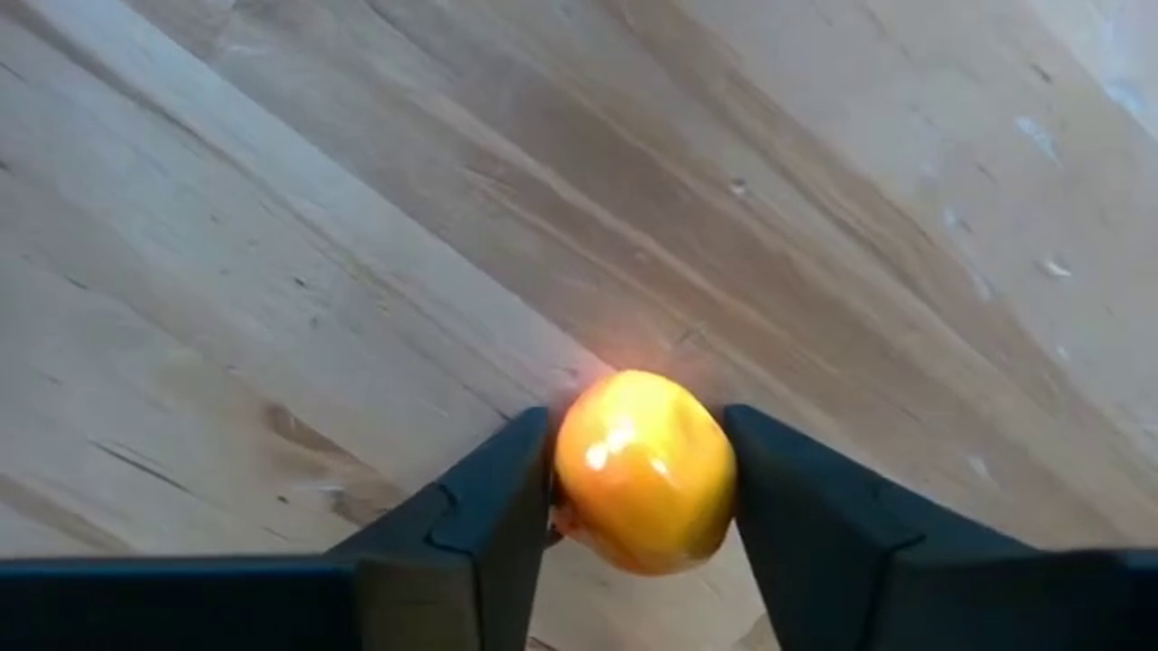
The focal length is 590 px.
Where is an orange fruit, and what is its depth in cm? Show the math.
Location: (645, 460)
Edges: (641, 574), (648, 373)
Apparent size = sqrt((648 - 641)^2 + (574 - 373)^2) = 201 px
True size: about 3.1 cm
Distance = focal length * true size / apparent size = 590 * 3.1 / 201 = 9.1 cm
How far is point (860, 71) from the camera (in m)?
0.094
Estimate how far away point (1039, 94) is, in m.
0.095
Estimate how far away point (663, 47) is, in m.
0.092
